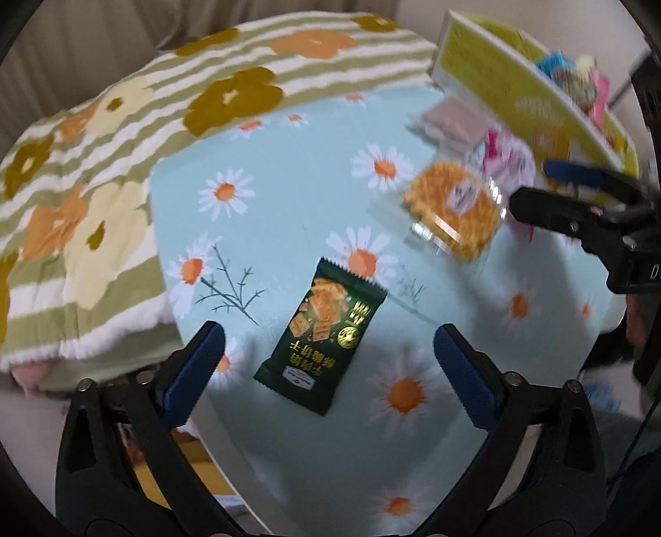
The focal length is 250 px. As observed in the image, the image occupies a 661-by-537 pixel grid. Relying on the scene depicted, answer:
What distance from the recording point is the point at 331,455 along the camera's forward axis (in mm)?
135

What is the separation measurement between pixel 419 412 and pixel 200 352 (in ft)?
0.505

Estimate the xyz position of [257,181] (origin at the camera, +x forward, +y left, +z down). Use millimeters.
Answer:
(212, 65, -63)

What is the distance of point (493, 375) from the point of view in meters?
0.066

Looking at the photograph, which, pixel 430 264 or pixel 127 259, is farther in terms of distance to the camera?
pixel 127 259

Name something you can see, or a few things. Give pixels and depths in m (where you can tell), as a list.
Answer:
- green pack (321, 338): 0.159 m
- bed (124, 124)

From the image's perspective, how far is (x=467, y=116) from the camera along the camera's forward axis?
22.4cm

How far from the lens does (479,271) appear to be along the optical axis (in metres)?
0.192

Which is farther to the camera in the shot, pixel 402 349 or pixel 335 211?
pixel 335 211

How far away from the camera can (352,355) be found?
0.162m

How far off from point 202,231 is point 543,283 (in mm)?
327

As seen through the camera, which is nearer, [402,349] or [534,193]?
[534,193]

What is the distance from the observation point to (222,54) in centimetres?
62.8

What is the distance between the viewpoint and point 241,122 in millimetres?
481

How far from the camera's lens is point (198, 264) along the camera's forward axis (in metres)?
0.180

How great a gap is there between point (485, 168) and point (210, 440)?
318 mm

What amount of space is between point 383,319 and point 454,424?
106mm

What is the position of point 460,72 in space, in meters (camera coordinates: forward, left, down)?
(0.242, -0.172, -0.240)
